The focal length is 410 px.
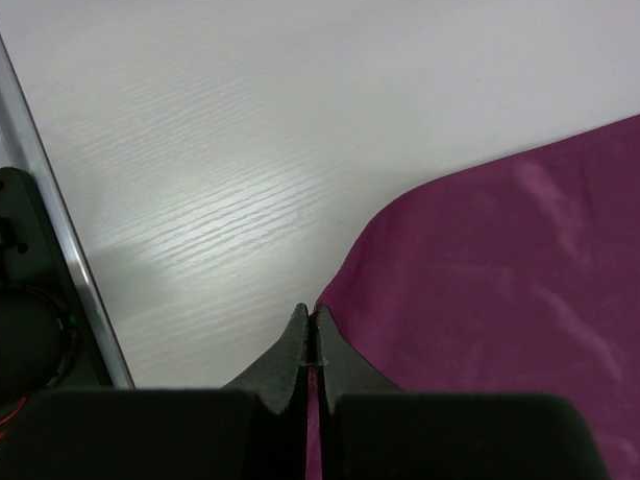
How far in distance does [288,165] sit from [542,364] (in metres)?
0.203

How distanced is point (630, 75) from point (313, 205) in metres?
0.219

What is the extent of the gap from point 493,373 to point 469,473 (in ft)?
0.815

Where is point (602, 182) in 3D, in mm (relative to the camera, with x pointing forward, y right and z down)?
(259, 180, -37)

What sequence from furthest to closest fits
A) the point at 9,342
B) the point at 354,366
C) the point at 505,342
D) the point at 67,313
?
the point at 505,342 → the point at 67,313 → the point at 9,342 → the point at 354,366

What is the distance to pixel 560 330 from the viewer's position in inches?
10.11

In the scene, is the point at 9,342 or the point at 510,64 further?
the point at 510,64

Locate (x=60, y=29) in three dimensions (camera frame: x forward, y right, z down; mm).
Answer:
(247, -159, -129)

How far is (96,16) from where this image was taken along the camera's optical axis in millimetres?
248

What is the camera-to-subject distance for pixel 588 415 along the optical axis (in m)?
0.257

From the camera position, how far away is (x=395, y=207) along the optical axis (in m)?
0.252

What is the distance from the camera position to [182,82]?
249mm

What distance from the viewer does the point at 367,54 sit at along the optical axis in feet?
0.833

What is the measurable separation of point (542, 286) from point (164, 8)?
0.293 m

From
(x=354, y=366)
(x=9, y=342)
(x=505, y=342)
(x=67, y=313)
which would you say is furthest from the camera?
(x=505, y=342)

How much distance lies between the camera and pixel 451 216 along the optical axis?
254 millimetres

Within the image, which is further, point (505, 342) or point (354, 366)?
point (505, 342)

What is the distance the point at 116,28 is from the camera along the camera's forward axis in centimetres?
24.8

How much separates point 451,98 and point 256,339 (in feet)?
0.632

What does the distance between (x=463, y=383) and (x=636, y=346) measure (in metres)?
0.114

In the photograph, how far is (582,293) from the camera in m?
0.257

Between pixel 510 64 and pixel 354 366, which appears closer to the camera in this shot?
pixel 354 366

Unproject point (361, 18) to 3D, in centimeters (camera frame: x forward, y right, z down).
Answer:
(25.4, 2.6, -13.8)
